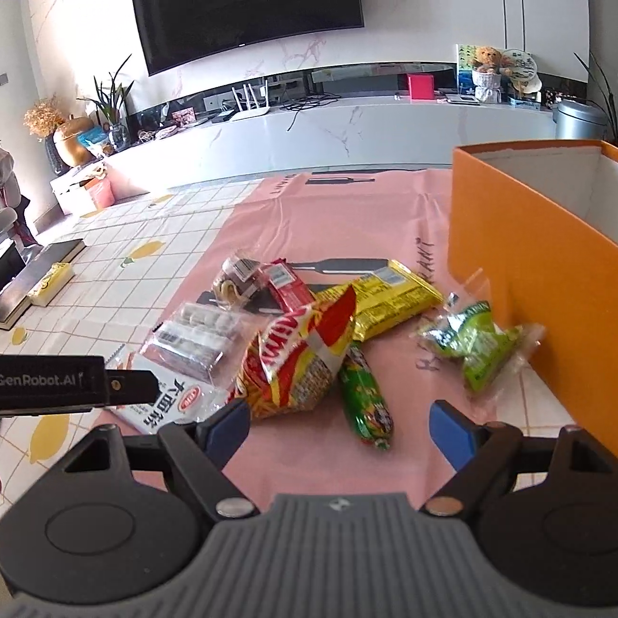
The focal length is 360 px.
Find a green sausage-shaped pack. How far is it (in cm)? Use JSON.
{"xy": [365, 400], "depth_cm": 20.7}
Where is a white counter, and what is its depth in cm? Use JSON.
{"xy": [346, 129], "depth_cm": 150.4}
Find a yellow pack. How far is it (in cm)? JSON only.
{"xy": [389, 300], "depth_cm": 27.4}
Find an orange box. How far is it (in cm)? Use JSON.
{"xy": [584, 304], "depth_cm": 16.5}
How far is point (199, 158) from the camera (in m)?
1.67
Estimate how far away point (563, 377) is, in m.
0.20
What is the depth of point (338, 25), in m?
1.24
